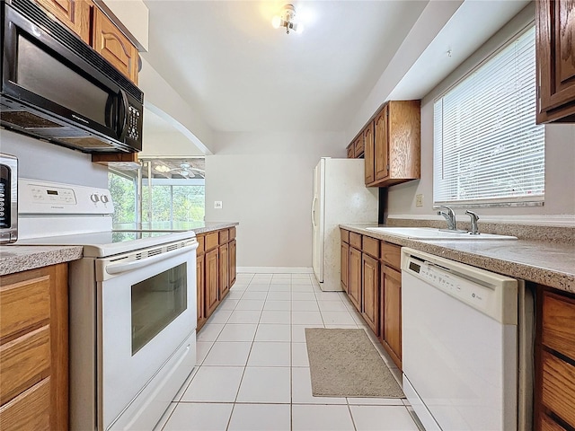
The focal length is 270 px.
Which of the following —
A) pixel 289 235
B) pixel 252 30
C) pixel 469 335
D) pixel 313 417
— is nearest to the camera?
pixel 469 335

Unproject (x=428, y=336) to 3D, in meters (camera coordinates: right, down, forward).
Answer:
(0.60, 0.51, 1.16)

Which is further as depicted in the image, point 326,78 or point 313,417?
point 326,78

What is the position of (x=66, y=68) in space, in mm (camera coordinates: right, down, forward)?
(-947, -628, 1170)

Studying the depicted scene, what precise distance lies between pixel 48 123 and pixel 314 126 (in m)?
3.77

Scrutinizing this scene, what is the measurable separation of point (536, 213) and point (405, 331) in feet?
3.07

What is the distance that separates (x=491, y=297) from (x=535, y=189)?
108 cm

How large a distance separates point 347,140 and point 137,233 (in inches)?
154

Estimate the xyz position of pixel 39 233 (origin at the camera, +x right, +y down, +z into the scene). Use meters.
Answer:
(-1.20, 0.08, 1.32)

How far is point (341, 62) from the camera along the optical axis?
2.62m

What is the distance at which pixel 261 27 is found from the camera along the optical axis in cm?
213

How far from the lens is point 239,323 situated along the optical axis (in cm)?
251

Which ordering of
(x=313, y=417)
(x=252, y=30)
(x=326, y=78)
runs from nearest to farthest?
(x=313, y=417) → (x=252, y=30) → (x=326, y=78)

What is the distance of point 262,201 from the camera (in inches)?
188

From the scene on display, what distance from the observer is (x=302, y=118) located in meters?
4.16

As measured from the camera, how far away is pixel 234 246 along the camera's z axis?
3562 millimetres

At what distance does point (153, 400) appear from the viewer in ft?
4.01

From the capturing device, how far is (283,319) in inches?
103

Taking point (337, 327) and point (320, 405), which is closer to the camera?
point (320, 405)

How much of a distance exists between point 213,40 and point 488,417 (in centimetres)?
283

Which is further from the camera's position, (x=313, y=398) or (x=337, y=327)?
(x=337, y=327)

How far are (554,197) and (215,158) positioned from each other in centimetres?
440

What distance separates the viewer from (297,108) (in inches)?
149
